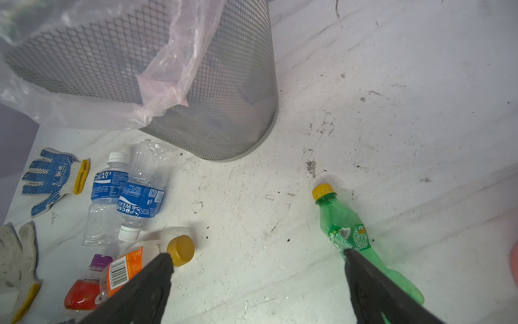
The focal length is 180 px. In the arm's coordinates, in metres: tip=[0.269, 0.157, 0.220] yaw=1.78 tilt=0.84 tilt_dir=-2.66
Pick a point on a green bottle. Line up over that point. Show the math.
Green bottle: pixel (342, 226)
Going straight down, the gripper lands at: (293, 235)
Error right in the picture ≈ 0.065 m
Error up in the picture ≈ 0.013 m
Picture right, in the arm's axes = (cos(yaw), sin(yaw)) = (cos(1.78), sin(1.78)) = (-0.208, 0.978)
Picture up, in the arm's axes = (-sin(yaw), cos(yaw)) = (-0.978, -0.208)
Move = error right × picture right + error up × picture up = 0.065 × (-0.208, 0.978) + 0.013 × (-0.978, -0.208) = (-0.026, 0.061) m
Goal = tip + move = (0.269, 0.157) + (-0.026, 0.061) = (0.243, 0.218) m
Distance to move = √((-0.026)² + 0.061²) = 0.066 m
Lined up before the move (within 0.02 m)? 0.066 ≥ 0.02, so no
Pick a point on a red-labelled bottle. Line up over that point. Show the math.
Red-labelled bottle: pixel (83, 296)
Going straight down, the gripper lands at: (293, 235)
Error right in the picture ≈ -0.331 m
Error up in the picture ≈ -0.084 m
Picture right, in the arm's axes = (cos(yaw), sin(yaw)) = (cos(1.78), sin(1.78)) = (-0.208, 0.978)
Picture up, in the arm's axes = (-sin(yaw), cos(yaw)) = (-0.978, -0.208)
Move = error right × picture right + error up × picture up = -0.331 × (-0.208, 0.978) + (-0.084) × (-0.978, -0.208) = (0.151, -0.306) m
Goal = tip + move = (0.269, 0.157) + (0.151, -0.306) = (0.420, -0.149) m
Distance to move = √(0.151² + (-0.306)²) = 0.341 m
Lined up before the move (within 0.02 m)? 0.341 ≥ 0.02, so no
